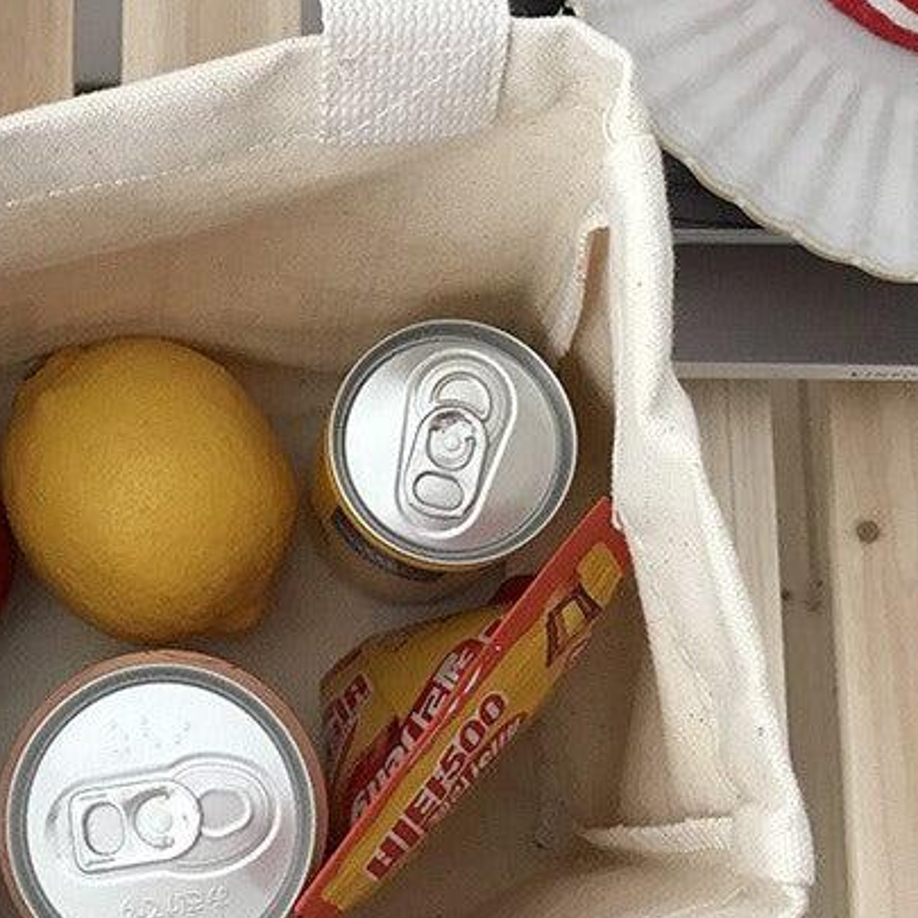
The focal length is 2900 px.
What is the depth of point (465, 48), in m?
0.551
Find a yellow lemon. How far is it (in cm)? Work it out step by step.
Pixel: (148, 490)
Edges: (53, 357), (248, 629)
Span in the image = sqrt((248 - 53)^2 + (629 - 357)^2) = 335 px
Physical span ≈ 7.1 cm
Depth = focal length * physical span / span in the image = 2900 * 7.1 / 335 = 61.5 cm
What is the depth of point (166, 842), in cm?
57.0
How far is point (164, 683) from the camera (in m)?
0.587
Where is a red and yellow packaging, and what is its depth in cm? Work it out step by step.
Pixel: (445, 708)
Edges: (295, 912), (613, 513)
Span in the image = sqrt((613 - 295)^2 + (912 - 513)^2) = 510 px
Physical span ≈ 10.3 cm
Depth = focal length * physical span / span in the image = 2900 * 10.3 / 510 = 58.6 cm
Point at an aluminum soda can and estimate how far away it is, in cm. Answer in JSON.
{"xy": [159, 819], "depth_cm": 57.2}
